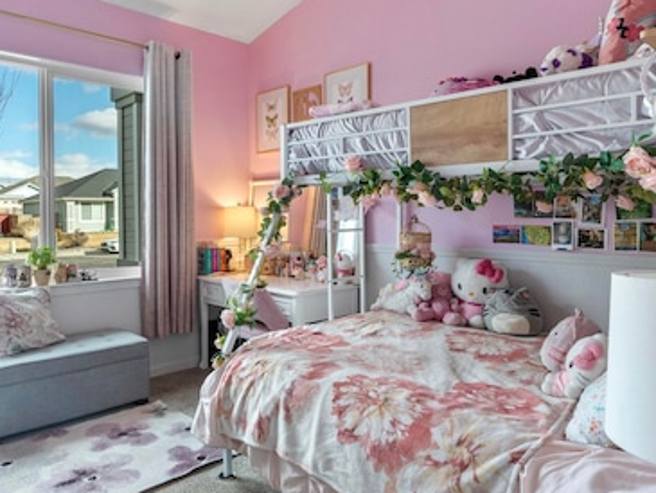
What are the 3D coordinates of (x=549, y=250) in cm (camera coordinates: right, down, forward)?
(128, 2, 302)

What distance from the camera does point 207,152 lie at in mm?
4282

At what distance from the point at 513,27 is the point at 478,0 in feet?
1.01

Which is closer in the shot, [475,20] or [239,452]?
[239,452]

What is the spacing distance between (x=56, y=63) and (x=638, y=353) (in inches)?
150

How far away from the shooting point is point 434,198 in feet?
8.19

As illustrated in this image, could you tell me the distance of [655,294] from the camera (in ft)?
2.35

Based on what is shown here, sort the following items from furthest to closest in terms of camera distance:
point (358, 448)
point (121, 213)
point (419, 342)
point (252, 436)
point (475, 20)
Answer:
point (121, 213)
point (475, 20)
point (419, 342)
point (252, 436)
point (358, 448)

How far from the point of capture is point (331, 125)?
2771mm

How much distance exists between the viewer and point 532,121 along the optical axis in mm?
2054

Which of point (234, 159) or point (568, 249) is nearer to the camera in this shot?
point (568, 249)

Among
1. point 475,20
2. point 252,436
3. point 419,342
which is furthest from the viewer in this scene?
point 475,20

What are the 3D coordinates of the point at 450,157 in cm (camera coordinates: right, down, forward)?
(55, -41, 230)

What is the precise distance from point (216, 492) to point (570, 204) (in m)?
2.39

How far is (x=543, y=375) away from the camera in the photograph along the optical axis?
2159 mm

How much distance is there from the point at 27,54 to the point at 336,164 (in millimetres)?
2302

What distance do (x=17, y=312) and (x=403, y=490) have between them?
2644 mm

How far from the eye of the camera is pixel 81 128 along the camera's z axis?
11.9ft

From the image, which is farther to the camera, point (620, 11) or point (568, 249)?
point (568, 249)

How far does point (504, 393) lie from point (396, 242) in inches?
71.6

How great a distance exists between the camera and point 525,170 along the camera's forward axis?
2.09 metres

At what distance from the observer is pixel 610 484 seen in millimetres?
1337

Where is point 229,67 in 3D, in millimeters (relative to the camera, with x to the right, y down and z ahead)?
(-914, -1638, 4405)
